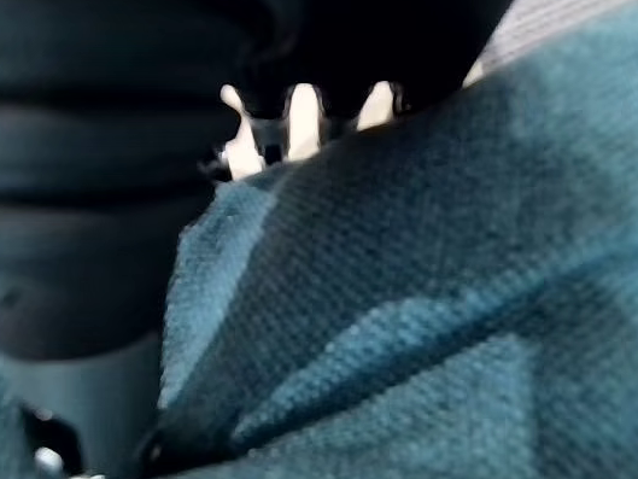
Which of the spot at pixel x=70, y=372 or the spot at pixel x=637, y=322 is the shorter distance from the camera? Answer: the spot at pixel x=70, y=372
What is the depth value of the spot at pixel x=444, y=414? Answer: 0.070 m
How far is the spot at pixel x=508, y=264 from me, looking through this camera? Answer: 0.079 m
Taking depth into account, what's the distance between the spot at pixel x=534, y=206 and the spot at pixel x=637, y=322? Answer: 0.029 m
